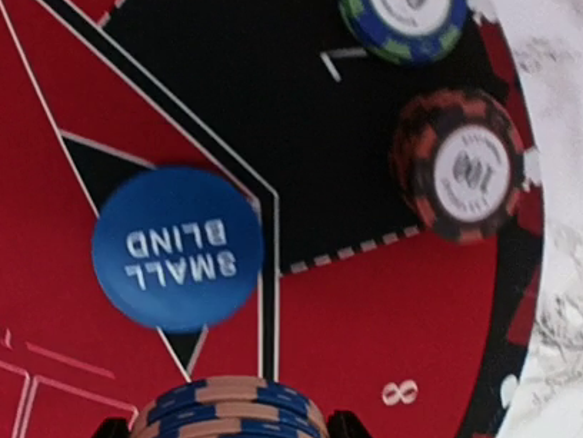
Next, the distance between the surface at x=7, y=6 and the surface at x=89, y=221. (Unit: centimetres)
6.6 cm
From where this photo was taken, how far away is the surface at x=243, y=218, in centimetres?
13.8 cm
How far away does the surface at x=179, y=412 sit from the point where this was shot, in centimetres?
7.6 cm
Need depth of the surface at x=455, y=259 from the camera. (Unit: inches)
6.4 in
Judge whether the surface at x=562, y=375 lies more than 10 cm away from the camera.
Yes
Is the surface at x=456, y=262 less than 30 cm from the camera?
Yes
